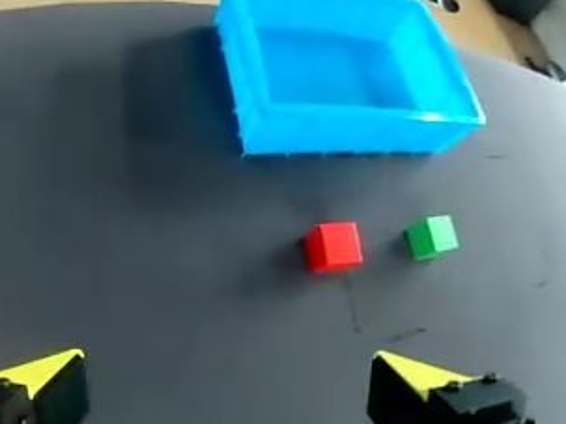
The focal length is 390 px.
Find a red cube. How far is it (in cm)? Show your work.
Pixel: (331, 247)
Edge pixels: (330, 222), (336, 269)
Size in pixels = sqrt((336 - 330)**2 + (269 - 222)**2) = 47 px
Physical size ~ 3.3 cm
Depth = focal length * physical size / size in pixels = 390 * 3.3 / 47 = 27.4 cm
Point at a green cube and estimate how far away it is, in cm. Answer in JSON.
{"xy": [430, 238], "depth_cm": 29.2}
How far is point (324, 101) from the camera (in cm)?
34.8
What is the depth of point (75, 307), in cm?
24.7
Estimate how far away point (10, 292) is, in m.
0.239
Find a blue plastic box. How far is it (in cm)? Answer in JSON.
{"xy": [344, 66], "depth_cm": 37.3}
